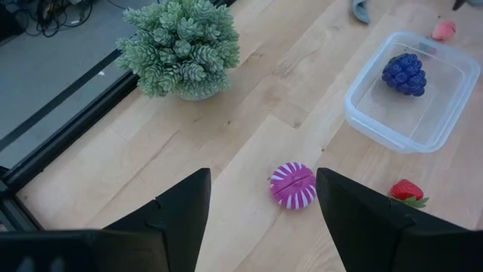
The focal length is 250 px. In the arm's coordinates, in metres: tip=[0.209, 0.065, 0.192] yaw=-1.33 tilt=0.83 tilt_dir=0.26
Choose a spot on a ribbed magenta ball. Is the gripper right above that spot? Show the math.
Ribbed magenta ball: pixel (293, 185)
Spot straight below the gripper: (256, 233)
Error right in the image ≈ 0.041 m
Error up in the image ≈ 0.046 m
Image right, in the arm's axes = (cos(yaw), sin(yaw)) = (cos(-1.33), sin(-1.33)) = (0.238, -0.971)
Image up, in the arm's axes = (-sin(yaw), cos(yaw)) = (0.971, 0.238)
Move = error right × image right + error up × image up = 0.041 × (0.238, -0.971) + 0.046 × (0.971, 0.238) = (0.054, -0.029) m
New position = tip + move = (0.209, 0.065) + (0.054, -0.029) = (0.263, 0.036) m
Distance to move = √(0.054² + (-0.029)²) = 0.061 m
Lined up (within 0.02 m)? 0.061 ≥ 0.02, so no
